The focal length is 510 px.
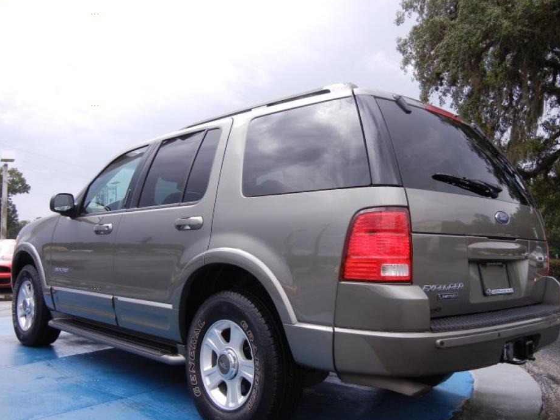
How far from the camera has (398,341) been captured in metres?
2.30

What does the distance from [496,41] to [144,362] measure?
14757 mm

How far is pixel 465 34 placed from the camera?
15179 mm

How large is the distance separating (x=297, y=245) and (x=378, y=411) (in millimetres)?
1577

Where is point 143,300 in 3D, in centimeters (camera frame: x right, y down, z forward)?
(-96, 64, 359)

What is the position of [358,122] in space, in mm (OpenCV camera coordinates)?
(414, -464, 2710)

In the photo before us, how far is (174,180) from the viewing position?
374 cm

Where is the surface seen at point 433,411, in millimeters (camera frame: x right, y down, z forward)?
(1048, 1370, 3455)

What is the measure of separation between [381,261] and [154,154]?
235 centimetres

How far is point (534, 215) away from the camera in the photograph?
3278mm

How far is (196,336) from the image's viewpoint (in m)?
3.09

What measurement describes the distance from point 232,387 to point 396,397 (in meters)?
1.51

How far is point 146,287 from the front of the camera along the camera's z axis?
141 inches

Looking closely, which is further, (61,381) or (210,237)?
(61,381)

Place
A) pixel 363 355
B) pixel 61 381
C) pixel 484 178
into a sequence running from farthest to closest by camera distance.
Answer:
1. pixel 61 381
2. pixel 484 178
3. pixel 363 355

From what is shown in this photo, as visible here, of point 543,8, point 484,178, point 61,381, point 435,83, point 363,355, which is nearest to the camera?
point 363,355

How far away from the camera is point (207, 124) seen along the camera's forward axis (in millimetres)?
3742

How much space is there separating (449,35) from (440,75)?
198cm

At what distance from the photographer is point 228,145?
3379 millimetres

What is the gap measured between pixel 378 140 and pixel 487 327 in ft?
3.59

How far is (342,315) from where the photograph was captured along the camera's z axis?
242cm

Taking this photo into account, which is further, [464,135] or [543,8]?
[543,8]

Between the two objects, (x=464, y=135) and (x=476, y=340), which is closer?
(x=476, y=340)
